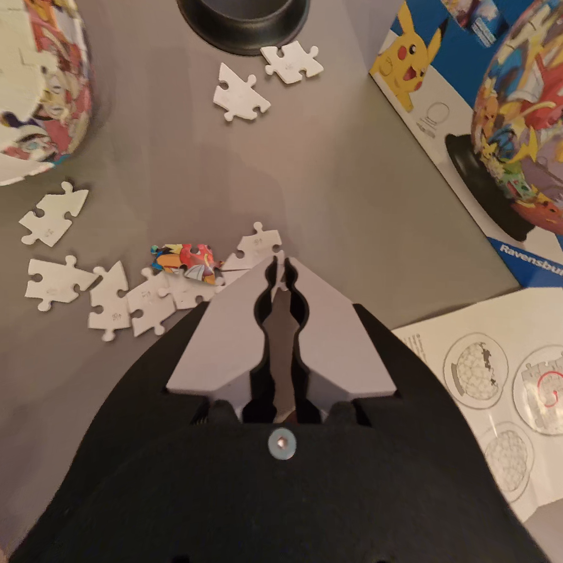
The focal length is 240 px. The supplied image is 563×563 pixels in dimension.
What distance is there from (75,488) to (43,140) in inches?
4.90

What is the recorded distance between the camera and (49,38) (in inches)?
3.32

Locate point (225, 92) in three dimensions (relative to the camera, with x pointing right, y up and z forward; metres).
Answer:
(-0.037, 0.124, 0.155)

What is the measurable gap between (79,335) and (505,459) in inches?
11.46

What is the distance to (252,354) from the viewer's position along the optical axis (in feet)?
0.242

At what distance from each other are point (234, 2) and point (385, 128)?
0.407ft

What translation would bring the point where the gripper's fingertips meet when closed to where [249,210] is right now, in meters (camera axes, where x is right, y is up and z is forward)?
(-0.022, 0.033, 0.004)

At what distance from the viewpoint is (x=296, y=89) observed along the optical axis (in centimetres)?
16.2

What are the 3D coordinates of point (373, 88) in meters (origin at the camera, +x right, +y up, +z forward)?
(0.065, 0.137, 0.167)

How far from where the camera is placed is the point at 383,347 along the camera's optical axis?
0.077m

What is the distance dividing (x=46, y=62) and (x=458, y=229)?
23.1 centimetres

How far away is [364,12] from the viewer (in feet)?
0.552

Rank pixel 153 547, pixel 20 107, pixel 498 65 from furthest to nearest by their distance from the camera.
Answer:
pixel 498 65
pixel 20 107
pixel 153 547

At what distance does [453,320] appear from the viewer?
0.164 meters

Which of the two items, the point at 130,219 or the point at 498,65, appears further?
the point at 130,219

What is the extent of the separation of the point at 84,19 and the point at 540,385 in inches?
15.52

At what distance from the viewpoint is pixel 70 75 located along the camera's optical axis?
0.308 ft

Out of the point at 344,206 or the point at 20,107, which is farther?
the point at 344,206

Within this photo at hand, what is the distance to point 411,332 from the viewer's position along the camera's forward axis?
0.532ft

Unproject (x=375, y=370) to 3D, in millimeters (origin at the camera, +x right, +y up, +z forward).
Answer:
(28, -26, 69)

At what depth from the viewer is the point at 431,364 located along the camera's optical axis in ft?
0.531

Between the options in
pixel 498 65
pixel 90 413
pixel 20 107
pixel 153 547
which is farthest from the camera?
pixel 90 413

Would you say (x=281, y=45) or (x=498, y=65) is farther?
(x=281, y=45)

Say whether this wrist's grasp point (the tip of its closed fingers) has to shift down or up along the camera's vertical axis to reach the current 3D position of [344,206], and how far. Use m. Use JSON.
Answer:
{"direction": "up", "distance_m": 0.037}

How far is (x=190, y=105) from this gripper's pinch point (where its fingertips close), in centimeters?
11.8

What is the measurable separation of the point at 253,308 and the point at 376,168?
0.458 feet

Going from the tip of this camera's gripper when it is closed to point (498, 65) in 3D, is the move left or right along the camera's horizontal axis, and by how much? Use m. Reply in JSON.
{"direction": "right", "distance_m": 0.101}
